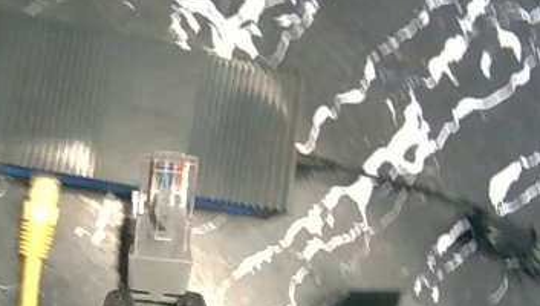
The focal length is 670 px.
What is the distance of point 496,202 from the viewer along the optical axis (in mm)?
366

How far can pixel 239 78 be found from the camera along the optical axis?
30.5 cm

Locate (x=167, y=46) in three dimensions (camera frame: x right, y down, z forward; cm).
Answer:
(-4.5, -4.6, 29.2)

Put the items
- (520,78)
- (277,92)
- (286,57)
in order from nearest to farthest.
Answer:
(277,92) → (286,57) → (520,78)

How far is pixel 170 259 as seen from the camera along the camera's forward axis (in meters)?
0.136

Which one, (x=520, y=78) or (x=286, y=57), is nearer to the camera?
(x=286, y=57)

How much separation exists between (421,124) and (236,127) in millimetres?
110

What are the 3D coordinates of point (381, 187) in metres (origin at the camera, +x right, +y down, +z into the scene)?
(0.054, 0.018, 0.344)

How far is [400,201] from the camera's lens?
13.64 inches

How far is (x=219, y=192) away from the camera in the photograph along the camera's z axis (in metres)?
0.294

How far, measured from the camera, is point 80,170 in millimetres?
269

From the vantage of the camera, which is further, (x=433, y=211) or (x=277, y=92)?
(x=433, y=211)

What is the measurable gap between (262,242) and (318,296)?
3.8 centimetres

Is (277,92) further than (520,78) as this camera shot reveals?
No

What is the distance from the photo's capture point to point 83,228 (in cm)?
28.9

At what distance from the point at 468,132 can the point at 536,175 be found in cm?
4.5

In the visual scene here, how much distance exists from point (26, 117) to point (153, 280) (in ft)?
0.519

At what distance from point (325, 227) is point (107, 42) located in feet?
0.445

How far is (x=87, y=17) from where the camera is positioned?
0.309m

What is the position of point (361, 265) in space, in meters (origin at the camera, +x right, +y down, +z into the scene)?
(0.044, 0.056, 0.333)

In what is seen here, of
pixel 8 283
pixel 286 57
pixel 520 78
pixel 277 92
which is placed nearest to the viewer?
pixel 8 283

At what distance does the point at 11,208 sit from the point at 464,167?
0.229 m

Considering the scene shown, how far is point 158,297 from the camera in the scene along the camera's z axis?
13.5 centimetres
